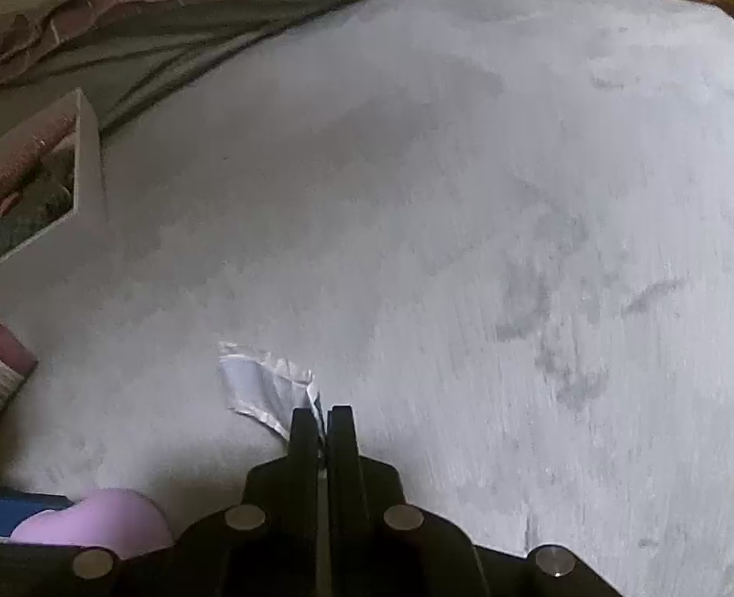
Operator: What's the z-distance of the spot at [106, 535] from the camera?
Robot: Its depth is about 5.0 in.
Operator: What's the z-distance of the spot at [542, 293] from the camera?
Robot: Its depth is about 7.0 in.
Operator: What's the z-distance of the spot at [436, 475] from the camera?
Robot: Its depth is about 5.8 in.
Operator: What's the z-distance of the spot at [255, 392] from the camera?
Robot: Its depth is about 6.9 in.
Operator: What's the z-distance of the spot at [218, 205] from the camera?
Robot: Its depth is about 10.5 in.
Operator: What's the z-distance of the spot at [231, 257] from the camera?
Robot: Its depth is about 9.3 in.
